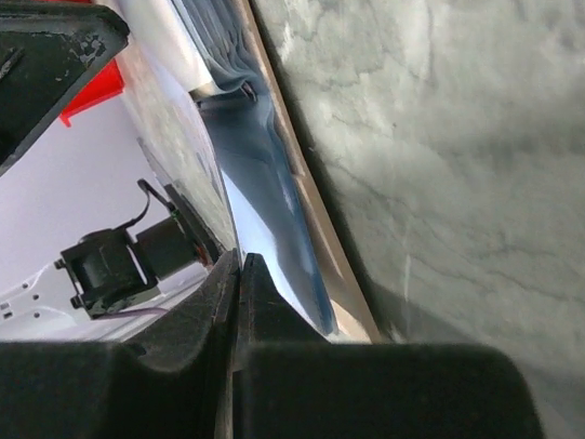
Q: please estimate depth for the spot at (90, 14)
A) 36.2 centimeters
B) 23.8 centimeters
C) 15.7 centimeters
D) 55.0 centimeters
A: C
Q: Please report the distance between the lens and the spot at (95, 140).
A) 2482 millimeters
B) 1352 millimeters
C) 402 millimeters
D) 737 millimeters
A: D
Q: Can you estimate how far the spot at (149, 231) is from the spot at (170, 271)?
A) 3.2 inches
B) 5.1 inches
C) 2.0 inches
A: C
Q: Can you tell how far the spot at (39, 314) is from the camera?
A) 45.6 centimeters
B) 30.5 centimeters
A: A
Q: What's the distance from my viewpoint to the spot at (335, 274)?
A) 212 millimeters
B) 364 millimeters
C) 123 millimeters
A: C
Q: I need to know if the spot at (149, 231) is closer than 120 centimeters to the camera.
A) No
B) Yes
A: B
